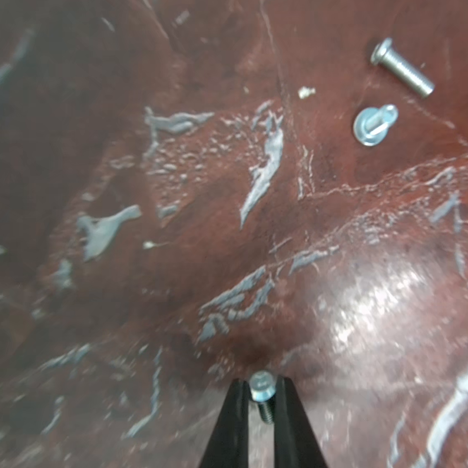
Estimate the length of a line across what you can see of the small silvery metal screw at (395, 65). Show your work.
Actual span ≈ 2.3 cm
Edges: (377, 46), (425, 97)
Apparent span = √((425 - 377)² + (97 - 46)²) = 70 px
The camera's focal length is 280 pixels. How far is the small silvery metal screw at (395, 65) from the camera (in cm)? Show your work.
Depth = focal length · actual span / apparent span = 280 · 2.3 / 70 = 9.2 cm
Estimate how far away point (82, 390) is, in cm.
10.8
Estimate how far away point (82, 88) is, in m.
0.096
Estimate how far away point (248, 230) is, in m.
0.101
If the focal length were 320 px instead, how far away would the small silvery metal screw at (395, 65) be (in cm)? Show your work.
Depth = focal length · actual span / apparent span = 320 · 2.3 / 70 = 10.5 cm
